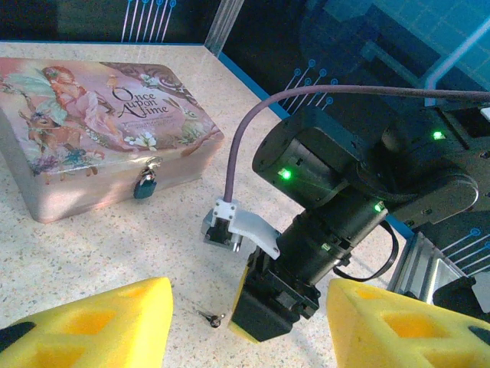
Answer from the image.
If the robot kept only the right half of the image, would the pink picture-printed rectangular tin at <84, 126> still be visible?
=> No.
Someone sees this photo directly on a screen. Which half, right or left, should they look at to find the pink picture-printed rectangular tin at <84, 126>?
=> Left.
